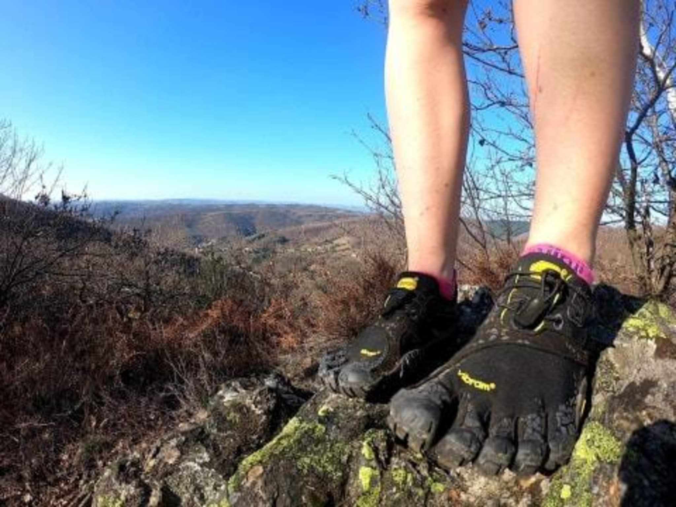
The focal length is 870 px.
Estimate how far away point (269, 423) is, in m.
1.122
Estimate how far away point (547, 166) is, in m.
0.893
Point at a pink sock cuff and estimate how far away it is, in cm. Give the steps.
Pixel: (564, 258)
Opposite edges: (531, 245), (593, 273)
Apparent span = √((593 - 531)² + (273 - 245)²) = 68 px
Real span ≈ 7.0 cm
Distance from the camera = focal length · real span / apparent span = 870 · 7.0 / 68 = 89.6 cm
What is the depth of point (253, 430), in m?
1.106
